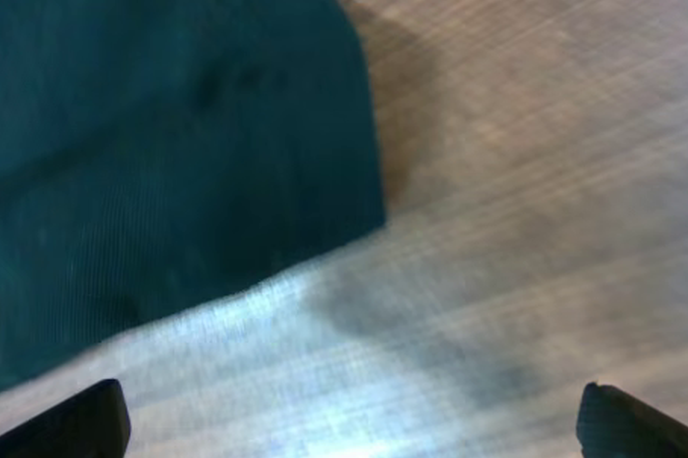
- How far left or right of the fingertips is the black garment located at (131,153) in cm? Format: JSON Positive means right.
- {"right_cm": -6.3}
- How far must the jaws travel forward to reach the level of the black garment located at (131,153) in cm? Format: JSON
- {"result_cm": 5.7}
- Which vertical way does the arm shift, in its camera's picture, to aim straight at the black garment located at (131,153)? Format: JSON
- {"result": "up"}
